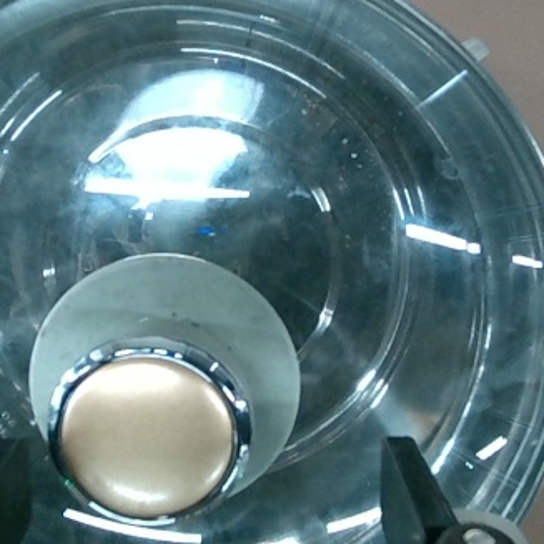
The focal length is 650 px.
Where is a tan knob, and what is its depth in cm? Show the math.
Pixel: (147, 428)
Edge pixels: (59, 437), (235, 437)
Apparent span = 235 - 59 = 176 px
Physical span ≈ 3.9 cm
Distance from the camera = focal length * physical span / apparent span = 650 * 3.9 / 176 = 14.4 cm
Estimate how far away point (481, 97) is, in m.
0.196
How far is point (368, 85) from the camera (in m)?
0.213
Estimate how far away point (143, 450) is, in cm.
14.2
